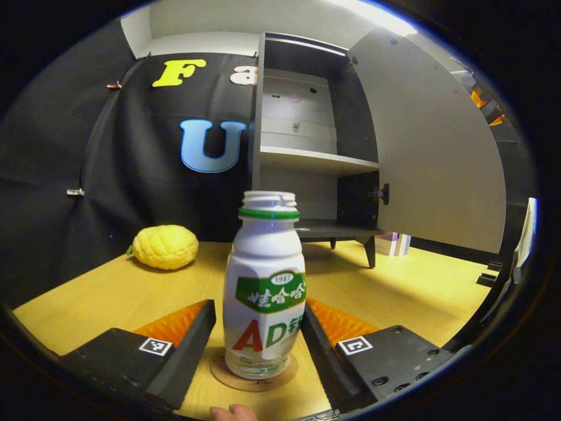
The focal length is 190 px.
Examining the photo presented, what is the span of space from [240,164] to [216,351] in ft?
2.526

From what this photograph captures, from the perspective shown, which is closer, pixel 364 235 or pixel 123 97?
pixel 364 235

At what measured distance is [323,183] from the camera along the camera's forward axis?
0.680 m

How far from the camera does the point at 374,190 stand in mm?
490

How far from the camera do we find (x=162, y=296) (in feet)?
0.860

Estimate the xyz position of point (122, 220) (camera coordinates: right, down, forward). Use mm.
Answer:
(-697, 47, 613)

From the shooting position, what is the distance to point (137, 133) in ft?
1.961

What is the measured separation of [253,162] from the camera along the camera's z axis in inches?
15.39

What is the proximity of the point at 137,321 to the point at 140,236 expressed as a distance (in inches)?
11.34

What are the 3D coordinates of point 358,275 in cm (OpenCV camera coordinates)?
(21.8, 19.5, 45.3)

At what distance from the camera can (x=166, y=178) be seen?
2.244ft

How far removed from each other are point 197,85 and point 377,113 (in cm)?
84.5

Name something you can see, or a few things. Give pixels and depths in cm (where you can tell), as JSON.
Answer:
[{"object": "wooden table", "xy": [408, 281]}, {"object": "white bottle", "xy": [265, 292], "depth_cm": 9.3}, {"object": "round cork coaster", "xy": [232, 380]}, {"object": "cabinet", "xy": [314, 158], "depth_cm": 42.2}]

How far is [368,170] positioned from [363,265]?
0.325 meters

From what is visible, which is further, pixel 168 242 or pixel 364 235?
pixel 364 235

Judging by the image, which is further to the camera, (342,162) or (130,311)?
(342,162)

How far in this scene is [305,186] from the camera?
26.03 inches

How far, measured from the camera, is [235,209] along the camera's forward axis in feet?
2.609
